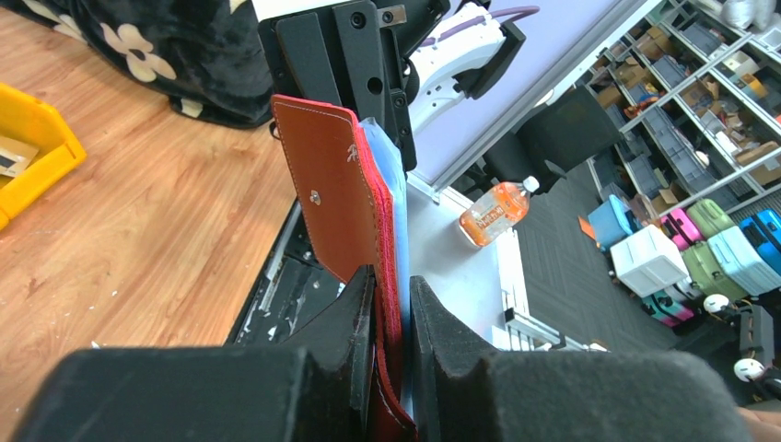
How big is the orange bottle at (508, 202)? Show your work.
Physical size ~ 20.3 cm
Endpoints: (466, 235), (537, 180)
Size in pixels = sqrt((537 - 466)**2 + (235 - 180)**2) = 90 px
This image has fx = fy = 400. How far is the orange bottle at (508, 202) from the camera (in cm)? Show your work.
Distance from the camera = focal length * physical size / size in pixels = 400 * 20.3 / 90 = 90.2 cm
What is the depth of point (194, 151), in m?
0.634
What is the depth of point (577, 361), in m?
0.034
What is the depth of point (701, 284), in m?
3.394
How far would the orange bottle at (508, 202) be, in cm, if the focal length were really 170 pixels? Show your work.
Distance from the camera = focal length * physical size / size in pixels = 170 * 20.3 / 90 = 38.3 cm
